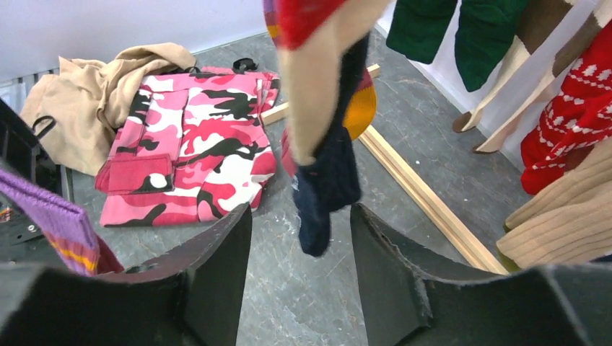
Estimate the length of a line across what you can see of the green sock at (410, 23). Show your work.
Actual size: about 7.4 cm
Edges: (392, 19), (445, 33)
Apparent size = sqrt((445 - 392)^2 + (33 - 19)^2) = 55 px
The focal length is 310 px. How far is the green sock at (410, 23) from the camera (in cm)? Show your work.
Depth = focal length * actual size / apparent size = 310 * 7.4 / 55 = 41.7 cm
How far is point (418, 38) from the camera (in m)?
0.436
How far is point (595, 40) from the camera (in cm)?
31.5
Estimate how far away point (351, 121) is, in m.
0.265
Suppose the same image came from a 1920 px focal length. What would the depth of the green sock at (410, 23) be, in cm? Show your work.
Depth = focal length * actual size / apparent size = 1920 * 7.4 / 55 = 258.3 cm
